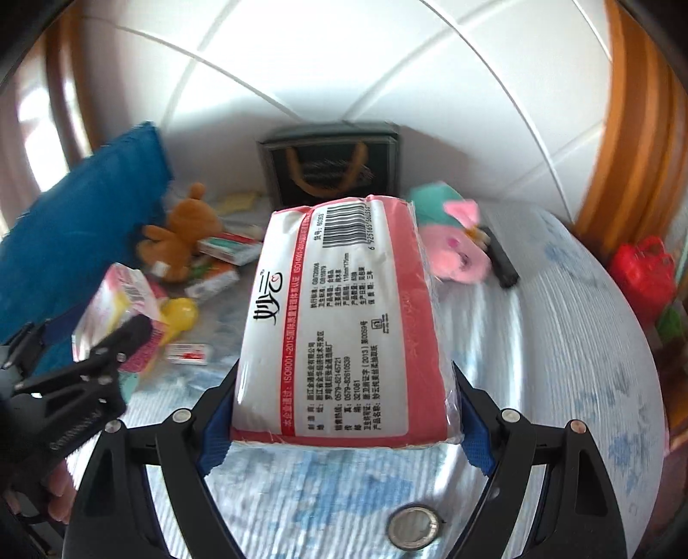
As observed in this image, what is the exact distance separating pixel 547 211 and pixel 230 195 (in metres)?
0.892

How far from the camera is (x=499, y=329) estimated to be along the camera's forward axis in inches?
13.27

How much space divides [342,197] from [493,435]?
532 millimetres

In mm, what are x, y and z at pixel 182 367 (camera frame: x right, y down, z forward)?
(-239, 115, 328)

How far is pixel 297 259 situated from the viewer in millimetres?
106

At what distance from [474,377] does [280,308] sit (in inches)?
11.58

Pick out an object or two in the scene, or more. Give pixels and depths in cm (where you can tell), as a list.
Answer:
- yellow toy [181, 316]: 35.5 cm
- red bag [643, 275]
- black tube [501, 260]: 39.4 cm

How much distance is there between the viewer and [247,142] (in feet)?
1.870

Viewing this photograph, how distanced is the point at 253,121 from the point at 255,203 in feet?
0.720

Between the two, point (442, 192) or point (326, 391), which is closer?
point (326, 391)

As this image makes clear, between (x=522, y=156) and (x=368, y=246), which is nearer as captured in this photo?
(x=368, y=246)

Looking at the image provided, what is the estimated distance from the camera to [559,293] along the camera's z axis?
368mm

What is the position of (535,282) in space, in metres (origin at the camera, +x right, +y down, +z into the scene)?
(0.353, -0.015, 0.390)

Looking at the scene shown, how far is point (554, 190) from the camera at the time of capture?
1.786 ft

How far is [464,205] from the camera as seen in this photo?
0.360 m

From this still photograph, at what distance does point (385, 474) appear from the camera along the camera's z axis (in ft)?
0.752

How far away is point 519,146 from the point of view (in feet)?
1.598

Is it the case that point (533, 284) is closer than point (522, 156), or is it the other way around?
point (533, 284)
